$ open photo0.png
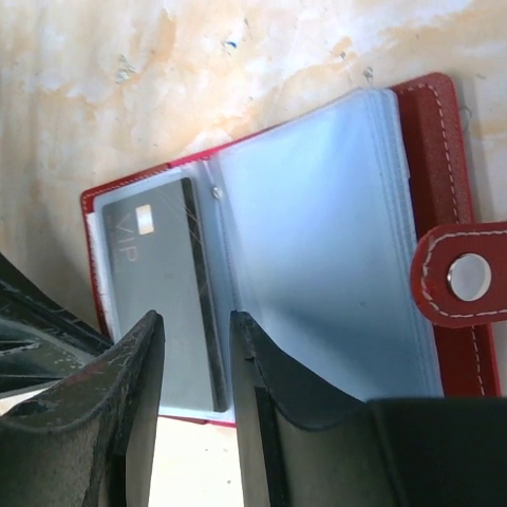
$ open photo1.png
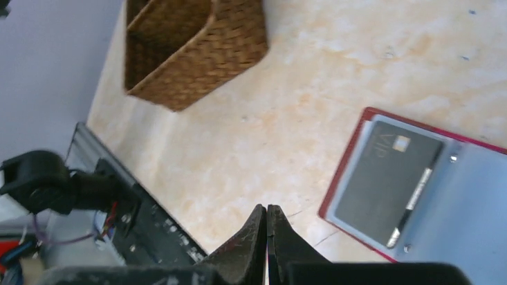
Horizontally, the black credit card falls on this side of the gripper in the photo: right
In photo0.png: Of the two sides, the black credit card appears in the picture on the left.
